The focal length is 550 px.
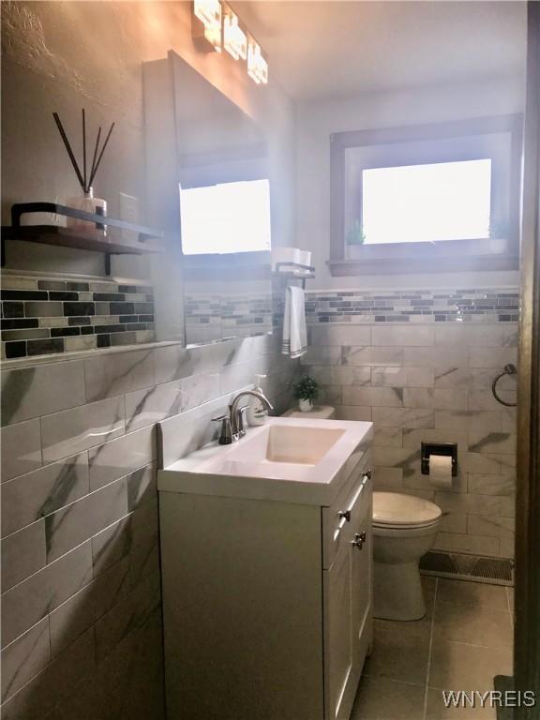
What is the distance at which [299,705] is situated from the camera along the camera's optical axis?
1.56m

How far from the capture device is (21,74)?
1.15 meters

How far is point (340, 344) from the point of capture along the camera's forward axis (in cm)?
307

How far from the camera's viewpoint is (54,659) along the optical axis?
1229mm

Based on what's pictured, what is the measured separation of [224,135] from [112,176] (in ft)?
2.62

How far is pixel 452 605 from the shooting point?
104 inches

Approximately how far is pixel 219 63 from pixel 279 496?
1.63 metres

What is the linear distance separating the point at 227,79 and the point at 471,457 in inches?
84.6

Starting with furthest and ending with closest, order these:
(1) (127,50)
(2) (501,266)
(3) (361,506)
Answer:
(2) (501,266) → (3) (361,506) → (1) (127,50)

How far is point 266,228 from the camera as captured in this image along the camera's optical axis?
2.56m

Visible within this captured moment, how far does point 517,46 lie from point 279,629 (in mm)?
2559

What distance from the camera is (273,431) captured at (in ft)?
7.41

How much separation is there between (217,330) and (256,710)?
48.0 inches

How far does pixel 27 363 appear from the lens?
1.13m

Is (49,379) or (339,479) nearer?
(49,379)

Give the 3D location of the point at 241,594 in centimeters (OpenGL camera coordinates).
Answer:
(-8, -68, -159)

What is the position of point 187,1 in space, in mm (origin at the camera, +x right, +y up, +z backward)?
(-278, 1200, -1833)

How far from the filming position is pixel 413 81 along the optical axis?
9.18 ft

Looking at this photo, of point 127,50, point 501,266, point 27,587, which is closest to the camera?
point 27,587

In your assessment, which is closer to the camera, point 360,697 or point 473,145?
point 360,697

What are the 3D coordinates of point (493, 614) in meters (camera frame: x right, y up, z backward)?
(1.04, -1.18, -2.54)

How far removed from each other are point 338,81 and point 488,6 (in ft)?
2.77

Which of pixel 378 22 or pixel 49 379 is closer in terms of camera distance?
pixel 49 379
